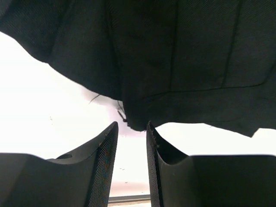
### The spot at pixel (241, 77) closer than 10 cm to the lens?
No.

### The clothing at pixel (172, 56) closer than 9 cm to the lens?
No.

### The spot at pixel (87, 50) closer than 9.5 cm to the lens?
No.

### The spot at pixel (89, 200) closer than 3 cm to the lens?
No.

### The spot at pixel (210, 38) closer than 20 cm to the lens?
Yes.

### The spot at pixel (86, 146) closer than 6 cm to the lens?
No.

